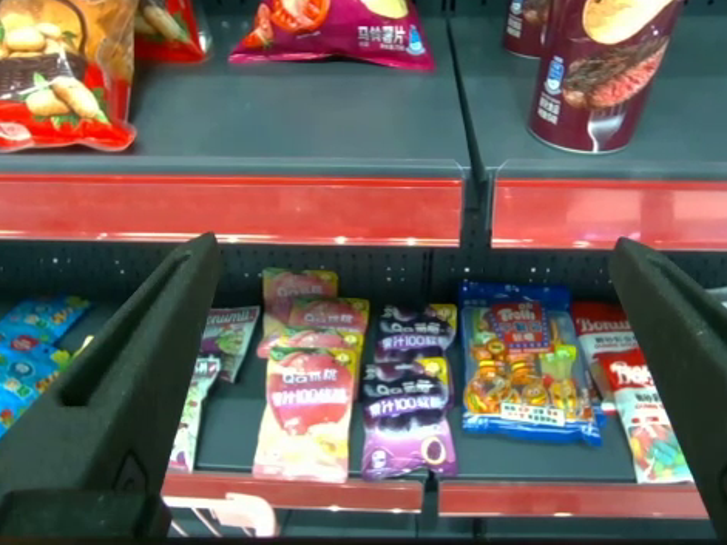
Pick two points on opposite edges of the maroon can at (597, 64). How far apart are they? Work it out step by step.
Real span: about 6.3 cm
Endpoints: (541, 53), (653, 75)
Span in pixels = sqrt((653 - 541)^2 + (75 - 53)^2) = 114 px
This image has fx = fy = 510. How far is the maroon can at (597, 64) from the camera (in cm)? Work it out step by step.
Distance = focal length * real span / span in pixels = 510 * 6.3 / 114 = 28.2 cm
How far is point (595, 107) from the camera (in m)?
0.297
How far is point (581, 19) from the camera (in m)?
0.275
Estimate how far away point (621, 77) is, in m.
0.284
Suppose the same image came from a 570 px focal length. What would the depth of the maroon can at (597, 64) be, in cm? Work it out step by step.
Distance = focal length * real span / span in pixels = 570 * 6.3 / 114 = 31.5 cm
